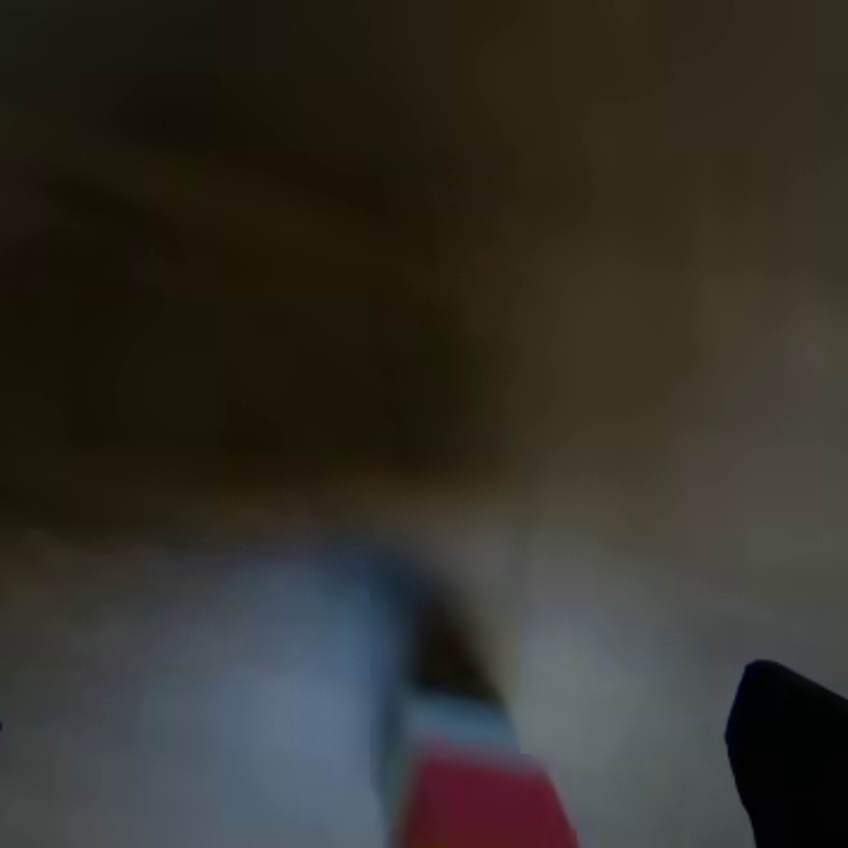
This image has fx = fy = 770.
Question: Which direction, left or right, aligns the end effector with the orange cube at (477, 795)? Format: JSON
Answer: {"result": "right"}

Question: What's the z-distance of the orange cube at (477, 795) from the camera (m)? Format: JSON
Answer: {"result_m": 0.126}

